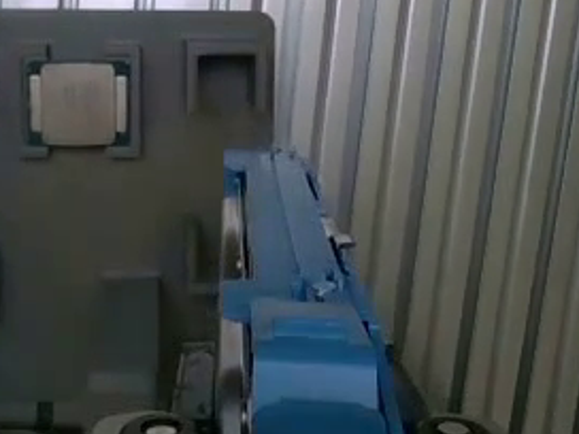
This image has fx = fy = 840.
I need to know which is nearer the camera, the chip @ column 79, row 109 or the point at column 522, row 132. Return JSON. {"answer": "chip @ column 79, row 109"}
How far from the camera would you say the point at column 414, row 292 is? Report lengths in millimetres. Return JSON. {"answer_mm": 493}
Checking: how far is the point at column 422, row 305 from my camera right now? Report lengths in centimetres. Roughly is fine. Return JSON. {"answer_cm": 49}
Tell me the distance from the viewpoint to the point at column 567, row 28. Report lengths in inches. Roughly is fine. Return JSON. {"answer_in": 18}
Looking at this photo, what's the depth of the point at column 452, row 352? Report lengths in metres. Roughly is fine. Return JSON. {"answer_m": 0.51}
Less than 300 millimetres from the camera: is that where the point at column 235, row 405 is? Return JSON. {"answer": true}
